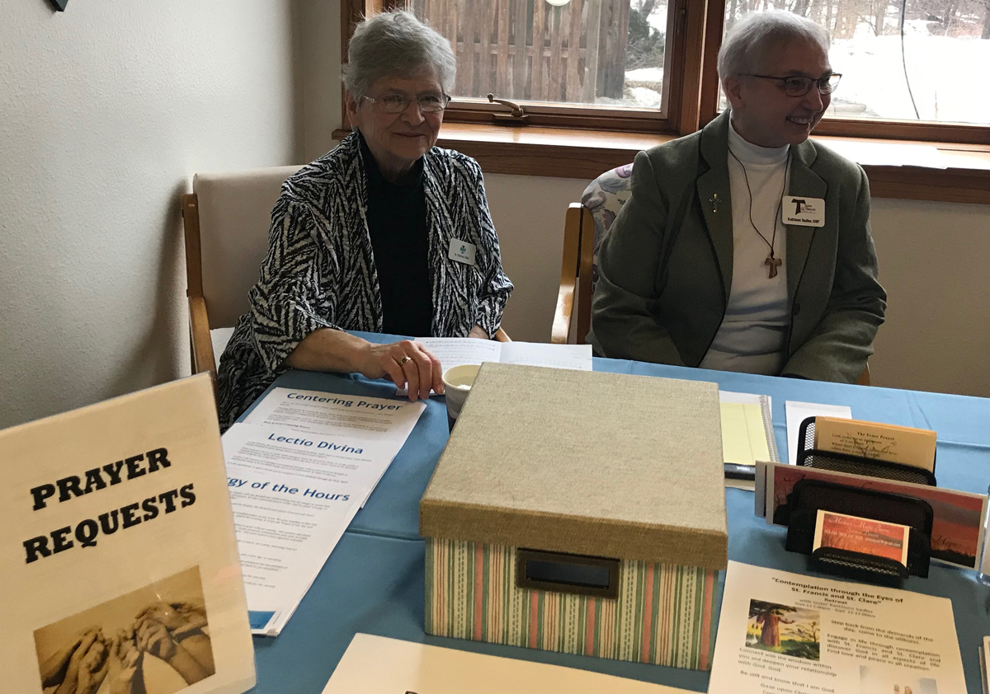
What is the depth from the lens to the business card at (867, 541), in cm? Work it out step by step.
Edge pixels: (815, 530), (908, 544)
Actual size parallel to the image plane: about 10.2 cm
Apparent size = sqrt((908 - 815)^2 + (544 - 530)^2) = 94 px
Focal length: about 840 px
Distance from the camera = focal length * actual size / apparent size = 840 * 10.2 / 94 = 91.1 cm
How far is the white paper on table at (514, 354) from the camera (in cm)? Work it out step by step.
Edge pixels: (427, 350), (591, 350)
Actual size parallel to the image plane: about 28.3 cm
Apparent size = 591 - 427 = 164 px
Distance from the camera = focal length * actual size / apparent size = 840 * 28.3 / 164 = 145.0 cm
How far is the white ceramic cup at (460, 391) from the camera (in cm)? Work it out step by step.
Edge pixels: (479, 365), (450, 431)
Actual size parallel to the image plane: about 10.3 cm
Apparent size = sqrt((479 - 450)^2 + (431 - 365)^2) = 72 px
Distance from the camera = focal length * actual size / apparent size = 840 * 10.3 / 72 = 120.2 cm
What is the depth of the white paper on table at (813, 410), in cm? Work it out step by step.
Edge pixels: (785, 416), (852, 416)
Actual size parallel to the image plane: about 10.4 cm
Apparent size = 852 - 785 = 67 px
Distance from the camera = focal length * actual size / apparent size = 840 * 10.4 / 67 = 130.4 cm
